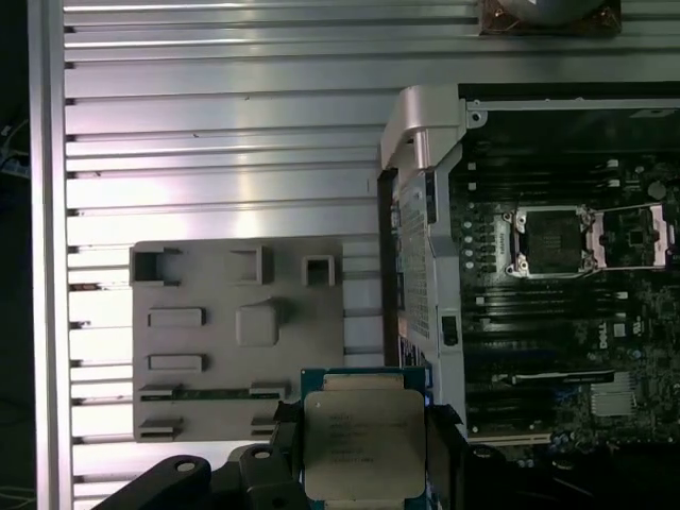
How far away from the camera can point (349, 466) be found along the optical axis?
14.2 centimetres

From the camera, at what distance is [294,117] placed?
453 mm

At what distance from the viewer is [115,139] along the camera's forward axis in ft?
1.467

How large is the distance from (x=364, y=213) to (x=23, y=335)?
1267mm

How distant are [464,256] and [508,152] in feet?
0.379

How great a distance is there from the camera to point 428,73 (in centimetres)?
45.9

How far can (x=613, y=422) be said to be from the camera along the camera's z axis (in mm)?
433

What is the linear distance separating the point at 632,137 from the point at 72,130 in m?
0.565

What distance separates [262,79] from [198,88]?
0.231ft

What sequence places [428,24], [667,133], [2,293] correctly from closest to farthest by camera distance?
1. [667,133]
2. [428,24]
3. [2,293]

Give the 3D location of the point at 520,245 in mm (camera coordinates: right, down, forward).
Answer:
(187, -15, 434)

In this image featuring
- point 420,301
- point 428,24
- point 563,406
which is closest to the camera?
point 420,301

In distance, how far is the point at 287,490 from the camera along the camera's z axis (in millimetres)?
91

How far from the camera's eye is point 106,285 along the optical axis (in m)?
0.441

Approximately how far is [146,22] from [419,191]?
0.365 meters

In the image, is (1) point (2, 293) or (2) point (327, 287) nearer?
(2) point (327, 287)

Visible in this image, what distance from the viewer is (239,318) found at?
300 mm

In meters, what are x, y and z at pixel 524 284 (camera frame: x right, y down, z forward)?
(0.192, 0.025, 0.436)

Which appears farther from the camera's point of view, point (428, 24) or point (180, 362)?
point (428, 24)

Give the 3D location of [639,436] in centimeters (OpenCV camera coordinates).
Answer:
(31.4, 18.4, 43.5)

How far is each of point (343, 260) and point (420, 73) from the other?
8.74 inches

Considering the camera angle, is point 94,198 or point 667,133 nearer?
point 667,133

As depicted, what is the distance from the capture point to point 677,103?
29.2cm
